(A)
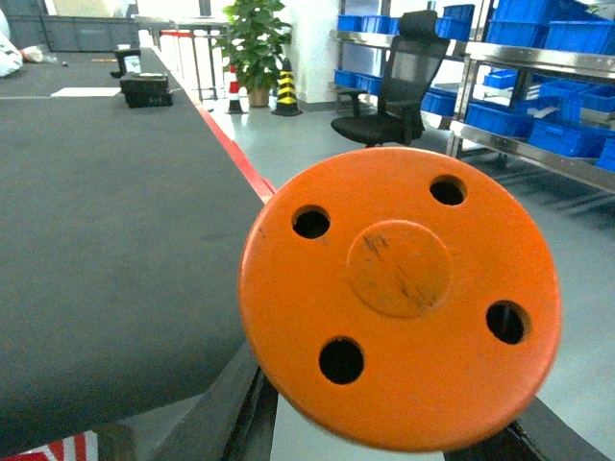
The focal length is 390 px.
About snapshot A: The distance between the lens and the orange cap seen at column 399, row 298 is 7 cm.
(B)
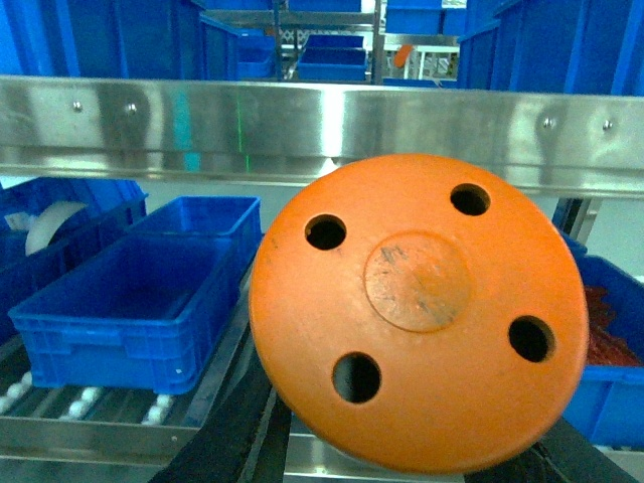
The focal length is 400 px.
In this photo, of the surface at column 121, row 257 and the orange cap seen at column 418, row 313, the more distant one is the surface at column 121, row 257.
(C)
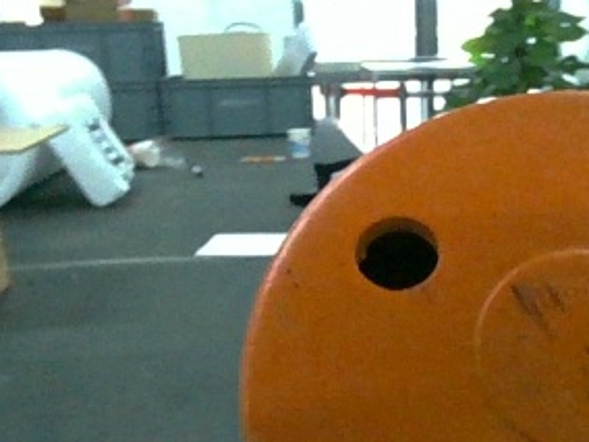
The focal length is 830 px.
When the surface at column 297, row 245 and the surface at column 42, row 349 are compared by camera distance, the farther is the surface at column 42, row 349.
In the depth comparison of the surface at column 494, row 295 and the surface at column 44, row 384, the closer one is the surface at column 494, row 295.
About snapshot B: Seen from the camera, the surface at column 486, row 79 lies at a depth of 92 cm.
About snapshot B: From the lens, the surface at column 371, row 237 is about 7 cm away.
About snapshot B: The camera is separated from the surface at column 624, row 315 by 92 cm.
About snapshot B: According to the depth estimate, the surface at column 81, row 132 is 41 cm from the camera.
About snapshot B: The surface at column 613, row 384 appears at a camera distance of 65 cm.
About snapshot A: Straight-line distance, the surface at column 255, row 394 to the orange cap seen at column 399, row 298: 3 cm.
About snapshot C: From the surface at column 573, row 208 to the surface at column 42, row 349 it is 111 cm.
